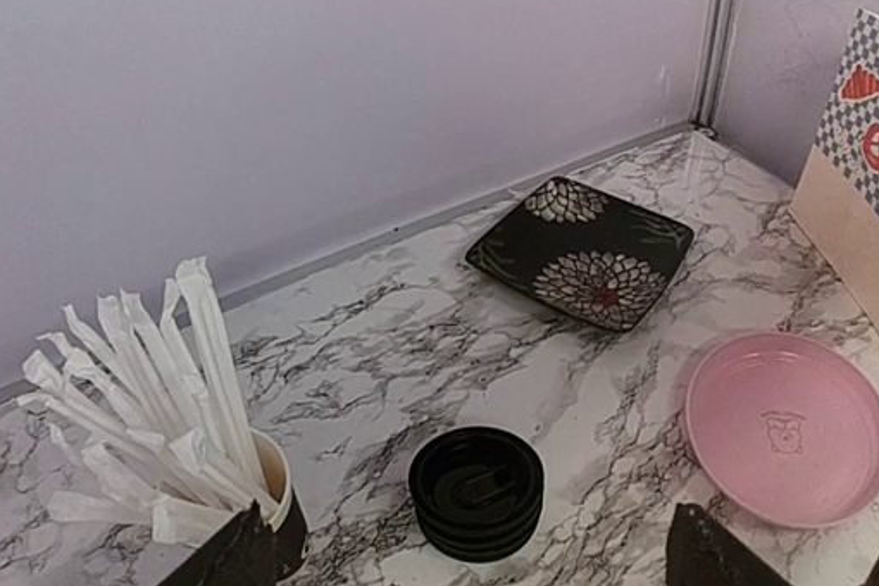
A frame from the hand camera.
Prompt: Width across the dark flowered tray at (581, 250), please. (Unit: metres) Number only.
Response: 0.192

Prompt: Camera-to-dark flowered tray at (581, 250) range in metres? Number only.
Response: 0.621

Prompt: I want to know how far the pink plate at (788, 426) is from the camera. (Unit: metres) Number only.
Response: 0.435

